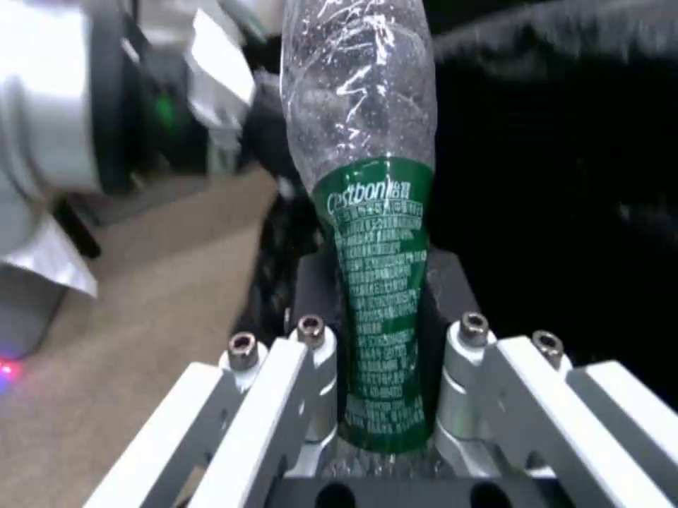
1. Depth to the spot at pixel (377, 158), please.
0.106m.
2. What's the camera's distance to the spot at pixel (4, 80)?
0.150m.
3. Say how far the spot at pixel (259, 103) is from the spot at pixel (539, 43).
0.156m.
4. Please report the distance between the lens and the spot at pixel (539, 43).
0.190m.
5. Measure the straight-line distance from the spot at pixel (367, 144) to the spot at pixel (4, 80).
0.163m.
